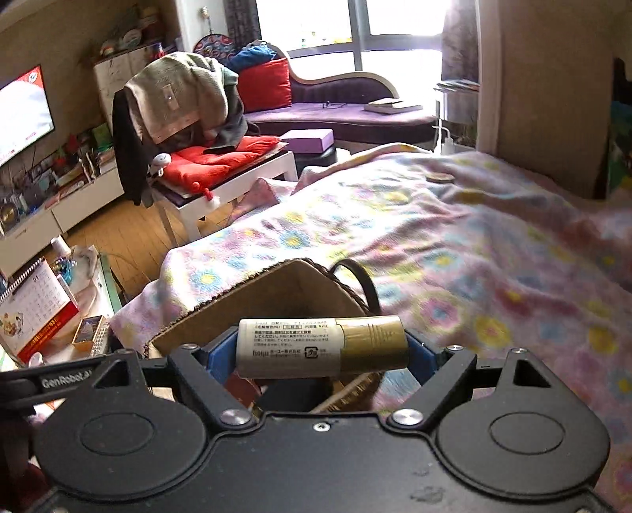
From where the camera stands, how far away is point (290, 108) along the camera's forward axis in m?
1.681

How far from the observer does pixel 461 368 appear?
76mm

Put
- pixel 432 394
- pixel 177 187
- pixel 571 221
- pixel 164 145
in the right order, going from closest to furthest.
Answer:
pixel 432 394 < pixel 571 221 < pixel 177 187 < pixel 164 145

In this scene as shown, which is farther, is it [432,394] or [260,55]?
[260,55]

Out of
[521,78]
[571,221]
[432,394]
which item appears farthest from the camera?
[521,78]

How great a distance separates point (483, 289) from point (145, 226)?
1753 mm

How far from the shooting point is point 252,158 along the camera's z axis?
846 mm

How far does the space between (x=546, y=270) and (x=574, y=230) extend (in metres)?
0.169

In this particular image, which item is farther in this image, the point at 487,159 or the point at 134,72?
the point at 134,72

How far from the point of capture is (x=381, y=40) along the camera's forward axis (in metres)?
1.509

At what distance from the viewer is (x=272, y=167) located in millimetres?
899

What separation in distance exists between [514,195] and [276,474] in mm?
674

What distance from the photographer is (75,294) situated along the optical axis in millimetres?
619

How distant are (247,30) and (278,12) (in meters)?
0.282

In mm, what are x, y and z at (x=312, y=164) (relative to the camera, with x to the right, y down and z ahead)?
(-45, -408, 1192)

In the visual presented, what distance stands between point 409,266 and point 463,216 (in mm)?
177

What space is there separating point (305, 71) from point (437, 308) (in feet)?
7.168

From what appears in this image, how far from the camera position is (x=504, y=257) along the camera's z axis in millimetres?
426

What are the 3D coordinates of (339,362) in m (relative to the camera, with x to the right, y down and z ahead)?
(0.006, 0.040, 0.112)

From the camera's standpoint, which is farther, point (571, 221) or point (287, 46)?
point (287, 46)

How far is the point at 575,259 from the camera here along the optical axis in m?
0.397

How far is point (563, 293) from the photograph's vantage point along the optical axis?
34.3 cm

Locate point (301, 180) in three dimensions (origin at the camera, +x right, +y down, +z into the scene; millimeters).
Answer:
(-61, -233, 818)
